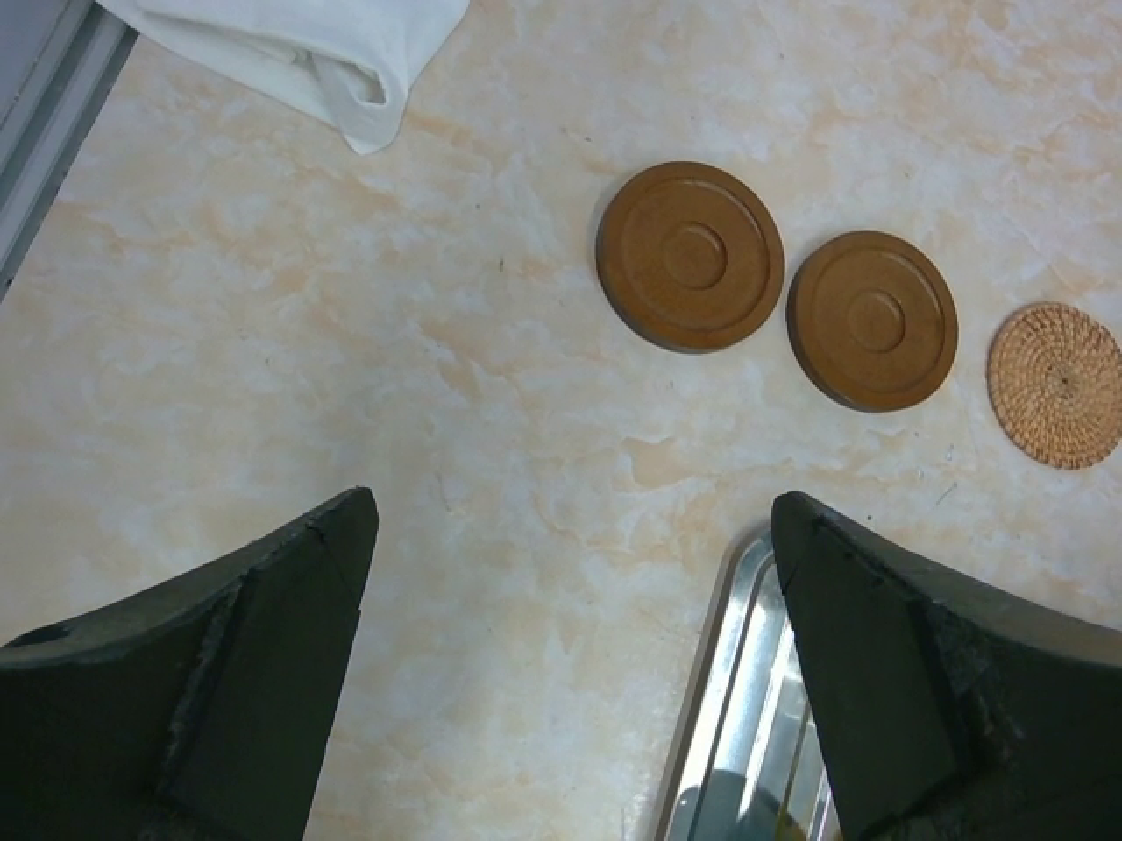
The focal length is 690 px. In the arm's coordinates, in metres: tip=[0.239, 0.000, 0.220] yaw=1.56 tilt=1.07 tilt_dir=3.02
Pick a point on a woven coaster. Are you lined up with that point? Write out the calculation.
Woven coaster: pixel (1054, 375)
Where the gripper would land if lowered straight down: (494, 532)
Offset right in the picture ≈ 0.352 m
Offset up in the picture ≈ 0.100 m
Picture right, in the arm's axes = (cos(yaw), sin(yaw)) = (cos(1.56), sin(1.56)) = (0.011, 1.000)
Picture up, in the arm's axes = (-sin(yaw), cos(yaw)) = (-1.000, 0.011)
Move = offset right × picture right + offset up × picture up = 0.352 × (0.011, 1.000) + 0.100 × (-1.000, 0.011) = (-0.096, 0.353) m
New position = tip + move = (0.239, 0.000) + (-0.096, 0.353) = (0.143, 0.353) m
Length of the move = √((-0.096)² + 0.353²) = 0.366 m
Lined up (within 0.02 m)? 0.366 ≥ 0.02, so no
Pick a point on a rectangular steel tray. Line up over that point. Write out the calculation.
Rectangular steel tray: pixel (745, 771)
Where the gripper would land if lowered straight down: (494, 532)
Offset right in the picture ≈ 0.135 m
Offset up in the picture ≈ -0.125 m
Picture right, in the arm's axes = (cos(yaw), sin(yaw)) = (cos(1.56), sin(1.56)) = (0.011, 1.000)
Picture up, in the arm's axes = (-sin(yaw), cos(yaw)) = (-1.000, 0.011)
Move = offset right × picture right + offset up × picture up = 0.135 × (0.011, 1.000) + (-0.125) × (-1.000, 0.011) = (0.126, 0.134) m
New position = tip + move = (0.239, 0.000) + (0.126, 0.134) = (0.365, 0.134) m
Length of the move = √(0.126² + 0.134²) = 0.184 m
Lined up before the move (within 0.02 m)? 0.184 ≥ 0.02, so no
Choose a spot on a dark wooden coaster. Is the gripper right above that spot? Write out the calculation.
Dark wooden coaster: pixel (688, 244)
Where the gripper would land if lowered straight down: (494, 532)
Offset right in the picture ≈ 0.103 m
Offset up in the picture ≈ 0.160 m
Picture right, in the arm's axes = (cos(yaw), sin(yaw)) = (cos(1.56), sin(1.56)) = (0.011, 1.000)
Picture up, in the arm's axes = (-sin(yaw), cos(yaw)) = (-1.000, 0.011)
Move = offset right × picture right + offset up × picture up = 0.103 × (0.011, 1.000) + 0.160 × (-1.000, 0.011) = (-0.159, 0.105) m
New position = tip + move = (0.239, 0.000) + (-0.159, 0.105) = (0.080, 0.105) m
Length of the move = √((-0.159)² + 0.105²) = 0.191 m
Lined up (within 0.02 m)? 0.191 ≥ 0.02, so no
